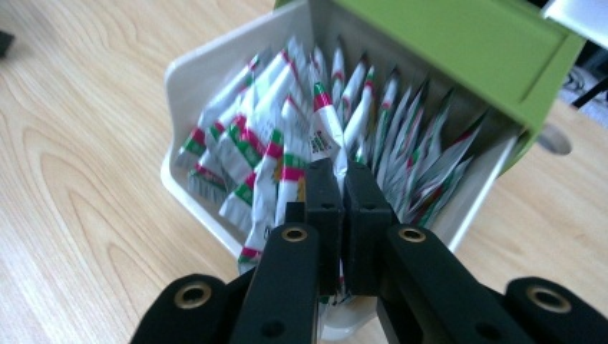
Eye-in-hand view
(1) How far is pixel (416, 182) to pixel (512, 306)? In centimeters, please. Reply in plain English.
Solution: Approximately 10.3 centimetres.
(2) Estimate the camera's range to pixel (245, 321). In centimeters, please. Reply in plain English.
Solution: About 4.9 centimetres.
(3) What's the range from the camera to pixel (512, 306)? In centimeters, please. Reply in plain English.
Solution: 5.6 centimetres, roughly.
